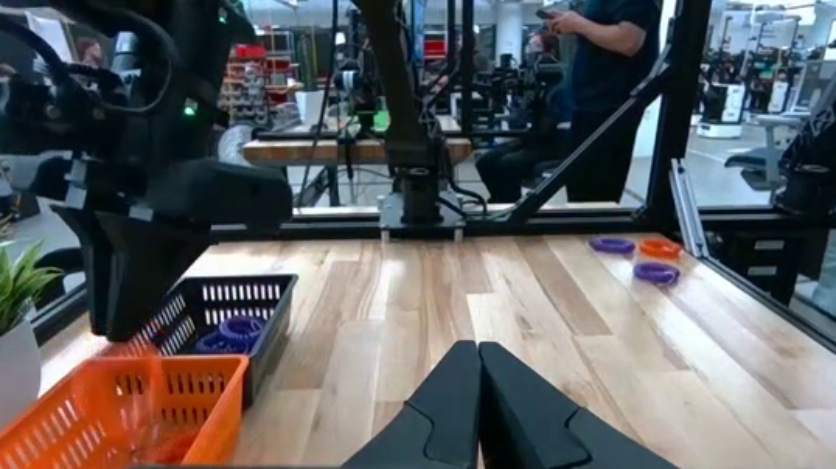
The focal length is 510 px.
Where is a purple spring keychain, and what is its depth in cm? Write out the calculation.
Pixel: (658, 274)
Edges: (634, 274), (679, 274)
Size in pixels = 679 − 634 = 45 px
Physical size ≈ 5.2 cm
Distance = focal length × physical size ÷ size in pixels = 510 × 5.2 ÷ 45 = 58.9 cm
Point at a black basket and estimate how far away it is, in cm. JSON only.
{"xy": [205, 300], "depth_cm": 48.7}
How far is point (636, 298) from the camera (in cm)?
55.6
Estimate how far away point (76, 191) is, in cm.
26.7
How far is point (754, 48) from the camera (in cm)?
346.5
